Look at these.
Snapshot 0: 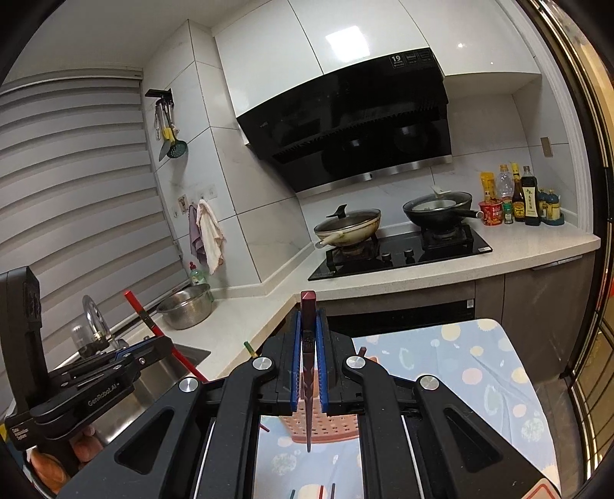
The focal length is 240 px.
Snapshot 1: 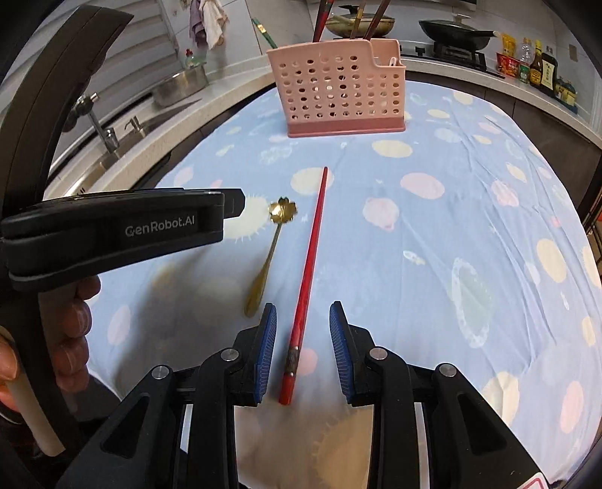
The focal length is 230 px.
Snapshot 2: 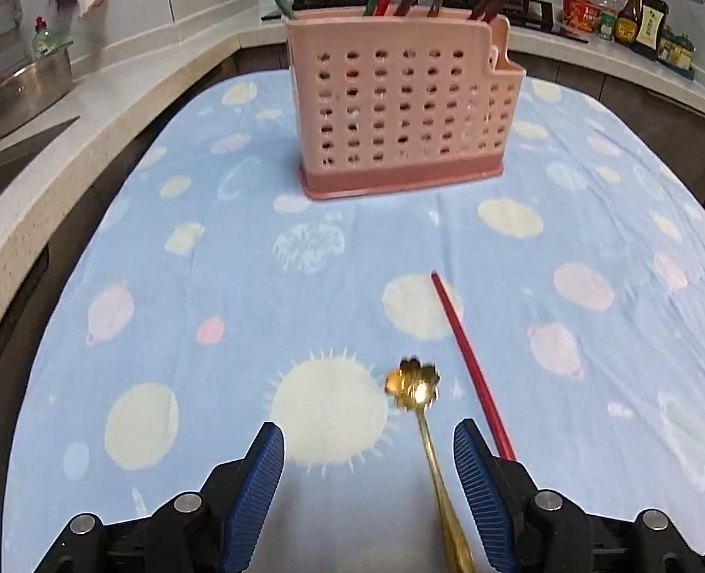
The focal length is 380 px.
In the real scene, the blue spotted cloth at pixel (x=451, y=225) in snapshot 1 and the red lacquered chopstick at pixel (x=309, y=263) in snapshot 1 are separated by 5 inches, point to point.
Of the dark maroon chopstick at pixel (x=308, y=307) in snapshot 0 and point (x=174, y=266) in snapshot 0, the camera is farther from point (x=174, y=266) in snapshot 0.
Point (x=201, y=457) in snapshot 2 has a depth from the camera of 7 inches.
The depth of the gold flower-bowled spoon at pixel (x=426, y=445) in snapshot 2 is 7 inches.
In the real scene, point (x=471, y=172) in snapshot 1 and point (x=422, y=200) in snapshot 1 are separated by 4 inches, point to point.
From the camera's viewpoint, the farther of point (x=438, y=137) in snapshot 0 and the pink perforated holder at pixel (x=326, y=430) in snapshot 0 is point (x=438, y=137) in snapshot 0.
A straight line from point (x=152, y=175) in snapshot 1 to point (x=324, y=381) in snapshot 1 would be 18 inches long.
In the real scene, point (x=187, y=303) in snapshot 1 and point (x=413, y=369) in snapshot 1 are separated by 7 inches, point to point.
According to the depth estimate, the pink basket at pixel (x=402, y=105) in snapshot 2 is 10 inches from the camera.
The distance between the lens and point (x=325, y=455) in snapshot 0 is 12 inches.
